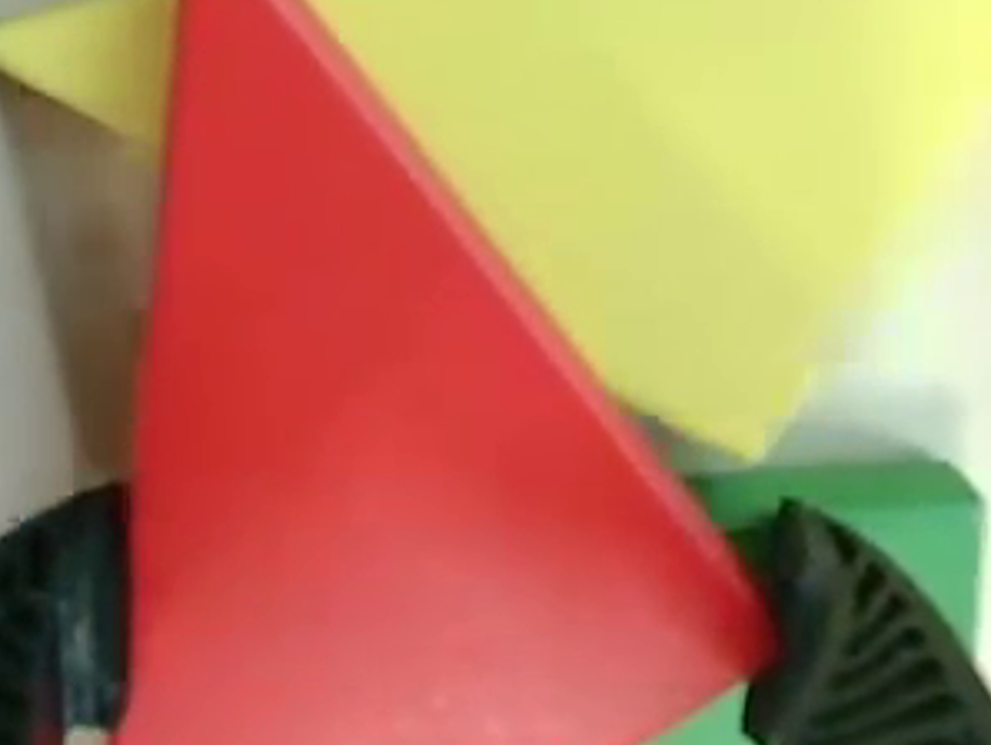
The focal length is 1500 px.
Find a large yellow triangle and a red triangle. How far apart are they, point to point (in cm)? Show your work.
Large yellow triangle: at (696, 58), depth: about 10.6 cm
Red triangle: at (430, 587), depth: about 10.8 cm
Offset in the image plane: about 4.2 cm
Depth offset = 10.8 - 10.6 = 0.2 cm
Straight-line distance = sqrt(offset in the image plane^2 + depth offset^2) = sqrt(4.2^2 + 0.2^2) = 4.2 cm
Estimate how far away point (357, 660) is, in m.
0.110
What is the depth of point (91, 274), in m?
0.119
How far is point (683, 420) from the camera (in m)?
0.115
